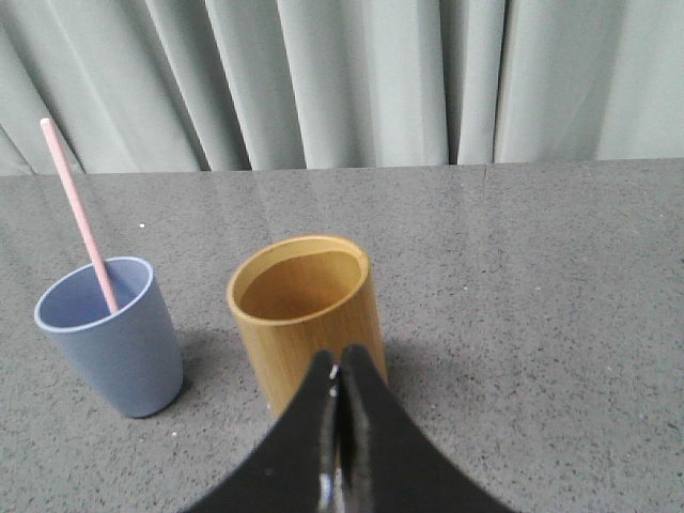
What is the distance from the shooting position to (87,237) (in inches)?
14.89

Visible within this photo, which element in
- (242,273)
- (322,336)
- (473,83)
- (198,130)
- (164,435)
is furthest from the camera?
(198,130)

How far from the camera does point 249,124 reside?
699mm

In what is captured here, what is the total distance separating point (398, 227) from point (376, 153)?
171 millimetres

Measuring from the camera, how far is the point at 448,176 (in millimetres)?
626

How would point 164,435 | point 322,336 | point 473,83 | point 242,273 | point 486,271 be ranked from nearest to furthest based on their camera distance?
point 322,336 → point 242,273 → point 164,435 → point 486,271 → point 473,83

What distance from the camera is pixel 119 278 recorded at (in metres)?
0.394

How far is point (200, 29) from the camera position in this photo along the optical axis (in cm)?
66.0

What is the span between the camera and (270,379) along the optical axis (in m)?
0.296

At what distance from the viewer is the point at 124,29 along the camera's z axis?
0.651 metres

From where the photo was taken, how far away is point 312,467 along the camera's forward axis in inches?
2.75

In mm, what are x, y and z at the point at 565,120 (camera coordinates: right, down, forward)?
(260, -141, 605)

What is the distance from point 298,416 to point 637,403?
335 mm

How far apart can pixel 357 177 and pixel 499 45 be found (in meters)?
0.218

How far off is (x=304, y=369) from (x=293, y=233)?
30.9cm

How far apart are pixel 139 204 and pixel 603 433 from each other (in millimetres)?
588

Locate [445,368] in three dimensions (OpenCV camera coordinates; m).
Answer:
(0.079, 0.092, 0.390)

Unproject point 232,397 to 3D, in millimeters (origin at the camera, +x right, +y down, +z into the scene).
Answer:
(-80, 116, 400)

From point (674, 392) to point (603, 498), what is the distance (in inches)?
3.80

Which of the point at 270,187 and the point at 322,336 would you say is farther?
the point at 270,187

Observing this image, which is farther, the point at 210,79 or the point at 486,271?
the point at 210,79

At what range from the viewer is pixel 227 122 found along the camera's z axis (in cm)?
72.7

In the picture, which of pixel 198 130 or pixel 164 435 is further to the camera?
pixel 198 130
